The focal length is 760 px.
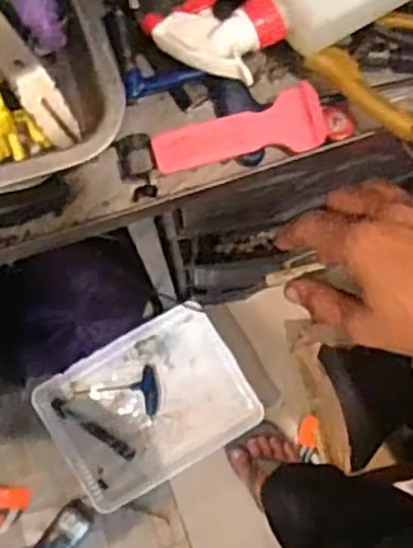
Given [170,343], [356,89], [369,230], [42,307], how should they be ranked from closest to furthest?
[369,230] → [356,89] → [42,307] → [170,343]

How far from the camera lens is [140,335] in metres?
1.369

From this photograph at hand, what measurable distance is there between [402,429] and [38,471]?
0.648 metres

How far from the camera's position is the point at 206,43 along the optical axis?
0.497 m

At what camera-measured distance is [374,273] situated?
400mm

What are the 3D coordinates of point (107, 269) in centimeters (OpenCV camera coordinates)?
(-15.6, -0.6, 121.7)

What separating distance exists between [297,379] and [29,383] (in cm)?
47.0

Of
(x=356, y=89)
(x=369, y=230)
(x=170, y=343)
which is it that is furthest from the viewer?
(x=170, y=343)

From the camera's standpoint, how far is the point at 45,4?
0.447 metres

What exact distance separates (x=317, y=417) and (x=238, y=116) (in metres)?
0.891

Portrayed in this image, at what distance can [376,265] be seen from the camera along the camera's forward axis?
39.9 centimetres

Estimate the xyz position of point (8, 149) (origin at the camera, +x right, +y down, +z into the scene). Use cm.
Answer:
(-12.2, -7.7, 47.9)

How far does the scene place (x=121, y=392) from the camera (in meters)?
1.356

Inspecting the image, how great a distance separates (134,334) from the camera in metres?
1.369

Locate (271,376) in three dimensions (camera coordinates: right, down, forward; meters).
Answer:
(0.120, 0.189, 1.380)

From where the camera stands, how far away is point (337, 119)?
0.555 meters

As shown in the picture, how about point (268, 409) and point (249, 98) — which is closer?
point (249, 98)

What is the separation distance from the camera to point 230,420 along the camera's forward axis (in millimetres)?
1317

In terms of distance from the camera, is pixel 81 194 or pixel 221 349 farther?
pixel 221 349

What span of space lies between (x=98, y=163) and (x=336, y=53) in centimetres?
18.5

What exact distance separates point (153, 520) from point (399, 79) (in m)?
0.990

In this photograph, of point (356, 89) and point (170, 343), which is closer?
point (356, 89)

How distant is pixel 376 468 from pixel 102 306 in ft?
1.823
